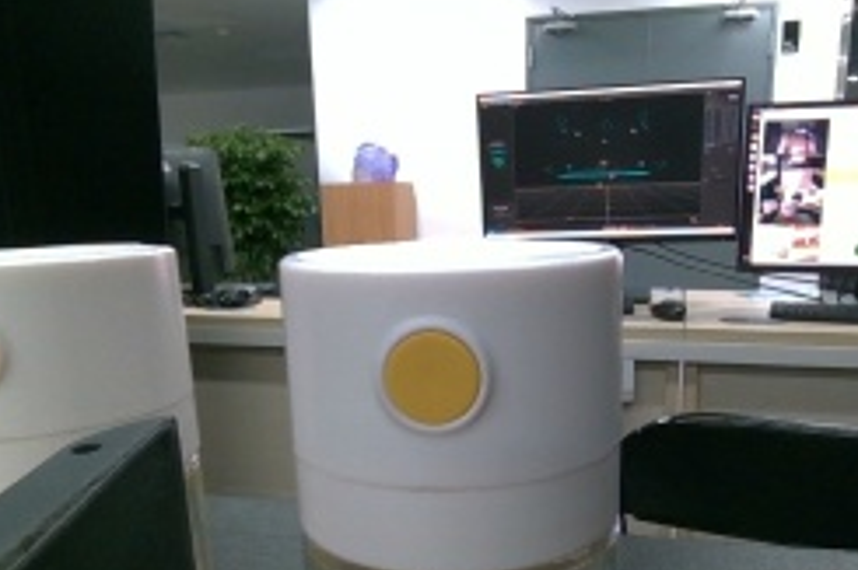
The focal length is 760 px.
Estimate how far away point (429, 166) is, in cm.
463.6
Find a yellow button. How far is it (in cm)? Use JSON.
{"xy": [432, 372], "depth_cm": 10.8}
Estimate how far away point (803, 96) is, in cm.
402.6
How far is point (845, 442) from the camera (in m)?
0.74
